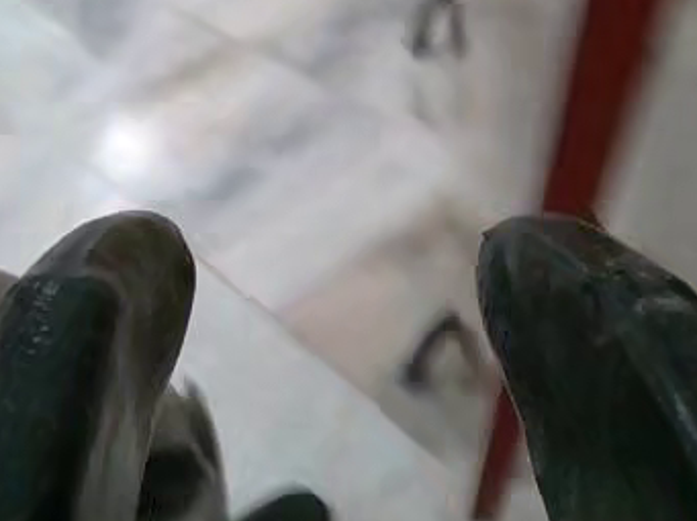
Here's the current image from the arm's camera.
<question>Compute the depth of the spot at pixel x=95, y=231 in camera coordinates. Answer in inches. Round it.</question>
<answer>3</answer>
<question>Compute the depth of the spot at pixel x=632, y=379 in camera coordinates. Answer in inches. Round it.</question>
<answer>3</answer>
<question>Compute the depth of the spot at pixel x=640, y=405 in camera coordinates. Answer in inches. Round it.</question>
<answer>3</answer>
